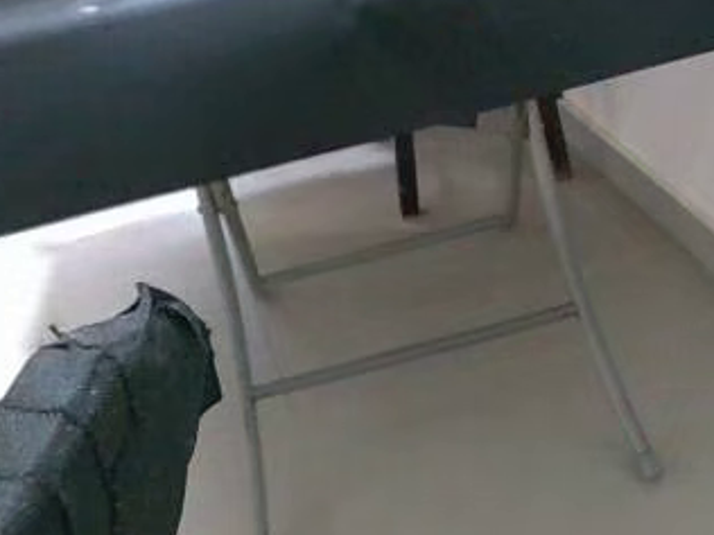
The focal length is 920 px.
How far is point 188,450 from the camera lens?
0.328ft

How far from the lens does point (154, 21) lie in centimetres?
49.8

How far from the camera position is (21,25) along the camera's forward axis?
49.9 centimetres

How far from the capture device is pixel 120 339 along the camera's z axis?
0.289 ft

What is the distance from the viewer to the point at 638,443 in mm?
1055

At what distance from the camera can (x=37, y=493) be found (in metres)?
0.070

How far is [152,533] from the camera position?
0.089 m

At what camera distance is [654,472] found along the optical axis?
1025mm

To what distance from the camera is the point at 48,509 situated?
0.071 metres

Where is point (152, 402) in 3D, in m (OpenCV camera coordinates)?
(-0.019, 0.013, 0.090)
